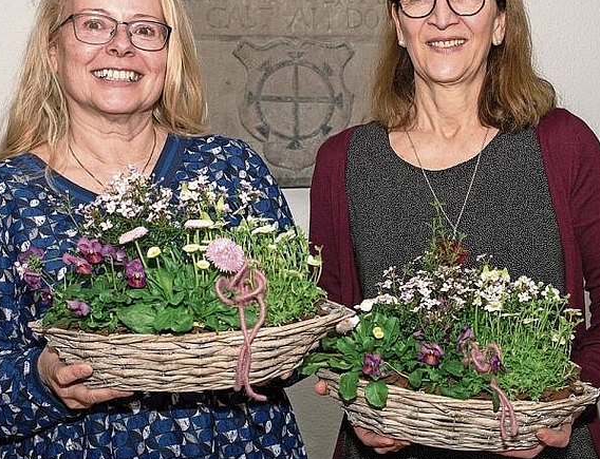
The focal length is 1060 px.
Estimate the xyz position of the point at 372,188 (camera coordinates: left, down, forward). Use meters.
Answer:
(-0.14, -0.08, 2.02)

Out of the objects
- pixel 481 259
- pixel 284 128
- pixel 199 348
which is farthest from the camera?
pixel 284 128

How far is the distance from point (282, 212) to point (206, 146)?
185 millimetres

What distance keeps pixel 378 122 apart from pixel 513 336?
0.68 m

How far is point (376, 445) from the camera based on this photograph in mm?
1671

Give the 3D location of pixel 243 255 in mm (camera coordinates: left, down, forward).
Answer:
(79, 37, 1476)

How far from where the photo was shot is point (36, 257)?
5.16 ft

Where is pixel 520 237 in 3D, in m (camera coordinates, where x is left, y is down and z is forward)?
(-0.40, 0.02, 1.91)

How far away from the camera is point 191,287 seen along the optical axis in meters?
1.47

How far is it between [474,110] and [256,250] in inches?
26.4

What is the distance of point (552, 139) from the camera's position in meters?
1.96

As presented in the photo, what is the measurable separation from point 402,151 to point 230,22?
1.39 meters

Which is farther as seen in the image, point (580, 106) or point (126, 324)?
point (580, 106)

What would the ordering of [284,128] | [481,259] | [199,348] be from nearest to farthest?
1. [199,348]
2. [481,259]
3. [284,128]

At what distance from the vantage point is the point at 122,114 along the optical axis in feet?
6.06

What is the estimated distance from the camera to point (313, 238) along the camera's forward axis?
2108 millimetres

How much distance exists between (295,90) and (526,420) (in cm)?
195

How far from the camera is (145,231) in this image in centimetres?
150

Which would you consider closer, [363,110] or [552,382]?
[552,382]

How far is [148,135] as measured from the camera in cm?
192

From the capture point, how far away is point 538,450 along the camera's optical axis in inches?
64.1

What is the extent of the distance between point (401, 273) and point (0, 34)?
192cm

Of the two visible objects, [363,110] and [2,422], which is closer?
[2,422]
